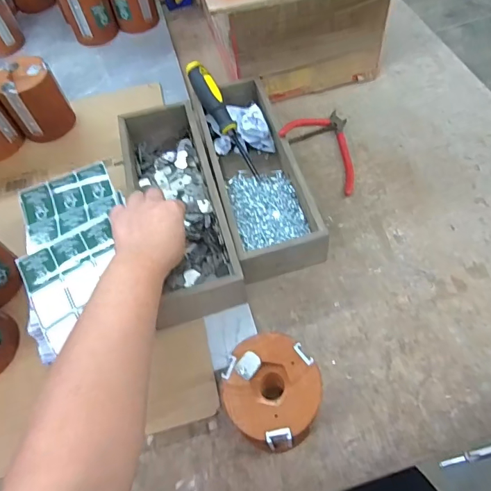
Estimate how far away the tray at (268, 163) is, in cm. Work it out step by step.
Edge pixels: (232, 82), (293, 271)
Physical size ≈ 25.5 cm
Apparent size = √((293 - 232)² + (271 - 82)²) = 199 px
Focal length ≈ 420 px
Depth = focal length · physical size / apparent size = 420 · 25.5 / 199 = 53.8 cm
